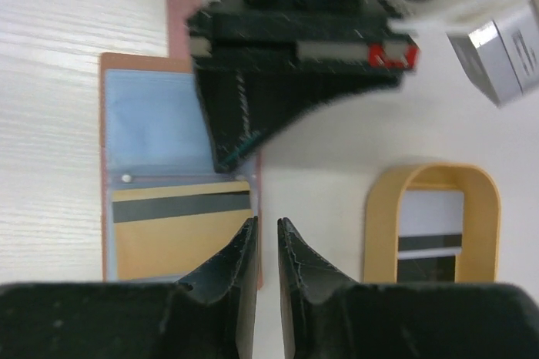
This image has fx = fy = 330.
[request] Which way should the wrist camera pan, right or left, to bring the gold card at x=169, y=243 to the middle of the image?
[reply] Left
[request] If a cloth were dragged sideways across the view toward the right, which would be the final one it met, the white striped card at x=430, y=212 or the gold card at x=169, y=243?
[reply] The white striped card
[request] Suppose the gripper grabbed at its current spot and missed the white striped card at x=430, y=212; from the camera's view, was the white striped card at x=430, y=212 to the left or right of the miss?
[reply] Right
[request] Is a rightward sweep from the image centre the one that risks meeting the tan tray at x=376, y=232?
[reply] Yes
